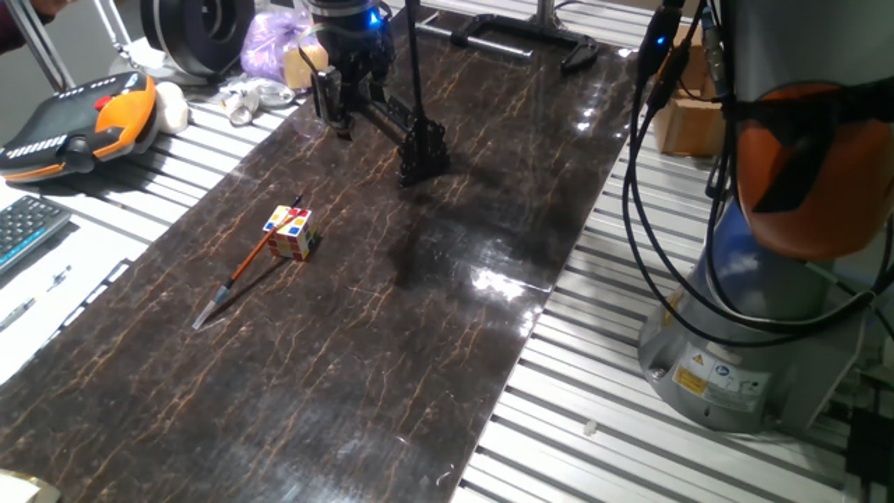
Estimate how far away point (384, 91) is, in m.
0.84
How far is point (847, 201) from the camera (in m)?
0.46
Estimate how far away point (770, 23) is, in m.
0.45
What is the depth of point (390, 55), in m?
0.82
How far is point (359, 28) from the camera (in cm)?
70.5
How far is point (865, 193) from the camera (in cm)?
45.8
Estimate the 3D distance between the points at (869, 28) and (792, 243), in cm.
15.8
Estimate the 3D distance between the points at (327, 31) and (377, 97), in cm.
15.7
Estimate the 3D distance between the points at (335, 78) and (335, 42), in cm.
5.4
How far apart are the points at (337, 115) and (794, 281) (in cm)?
50.6
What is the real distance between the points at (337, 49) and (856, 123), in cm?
51.0
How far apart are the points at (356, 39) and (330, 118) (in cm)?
9.4
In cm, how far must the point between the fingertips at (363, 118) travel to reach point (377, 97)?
4.3
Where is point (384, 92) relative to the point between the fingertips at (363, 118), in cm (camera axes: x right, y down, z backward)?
2.6, -3.5, -1.2
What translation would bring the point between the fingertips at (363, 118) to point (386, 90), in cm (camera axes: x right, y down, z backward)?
2.8, -3.8, -0.8
